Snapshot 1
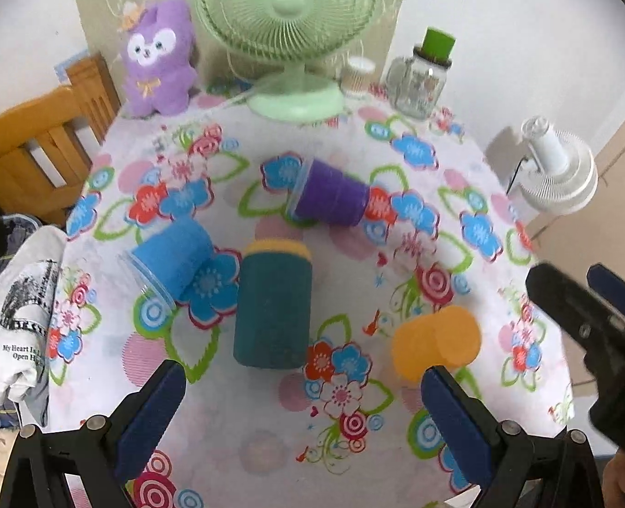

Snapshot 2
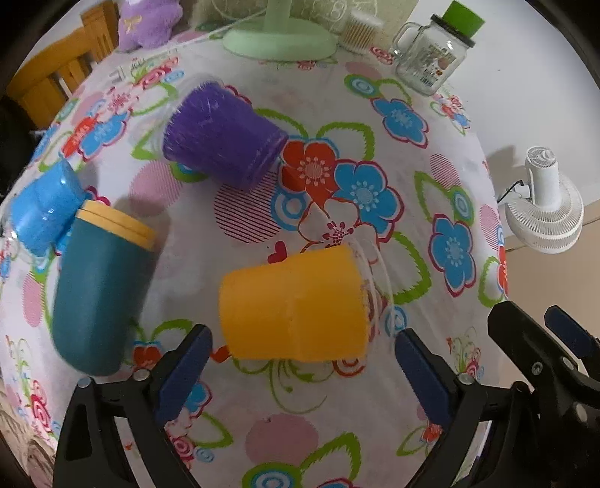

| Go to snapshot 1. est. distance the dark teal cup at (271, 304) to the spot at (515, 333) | 0.32 metres |
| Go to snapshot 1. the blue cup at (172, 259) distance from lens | 0.24 metres |
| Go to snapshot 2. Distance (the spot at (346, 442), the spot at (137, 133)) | 0.35 metres |
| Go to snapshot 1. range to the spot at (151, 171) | 0.36 metres |
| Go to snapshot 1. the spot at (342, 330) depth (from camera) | 0.28 metres |
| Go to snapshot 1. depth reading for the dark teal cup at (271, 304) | 0.23 metres |
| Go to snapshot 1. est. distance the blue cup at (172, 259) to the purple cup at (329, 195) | 0.17 metres |
